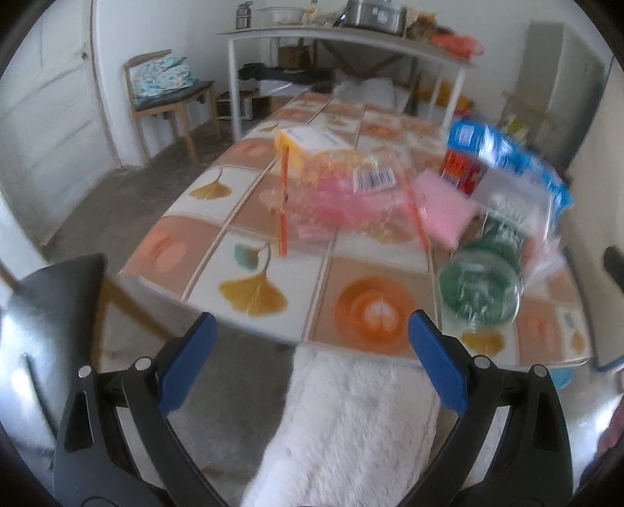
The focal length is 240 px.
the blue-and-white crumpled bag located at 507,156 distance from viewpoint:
175 mm
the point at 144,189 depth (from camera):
1027 mm
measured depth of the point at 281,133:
300 mm
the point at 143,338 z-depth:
576 mm
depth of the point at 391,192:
229 mm
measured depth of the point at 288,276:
184 mm
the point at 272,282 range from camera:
179 mm
